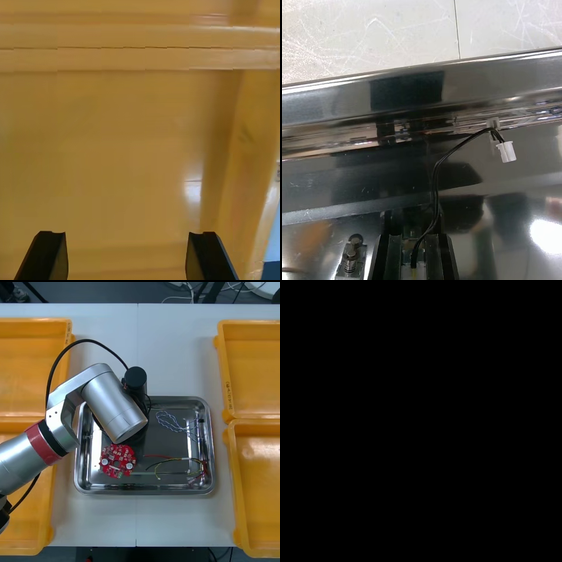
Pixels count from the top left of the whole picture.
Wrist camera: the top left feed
(1) Depth to the orange bin floor near [127, 150], please. Answer in centimeters. Use a full sentence.
Solution: The distance between the camera and the orange bin floor near [127, 150] comes out to 28.3 cm.
(2) Report the depth value at the spot at pixel [262, 231]. Answer in centimeters. Use a full sentence.
Solution: The spot at pixel [262, 231] appears at a camera distance of 26.6 cm.
(3) From where this photo was taken, how far away is the spot at pixel [50, 171] in centimeters? Use a full sentence.
Solution: In camera coordinates, the spot at pixel [50, 171] has a depth of 28.3 cm.
(4) Is the spot at pixel [184, 222] set back farther from the camera than the spot at pixel [24, 180]?
Solution: Yes.
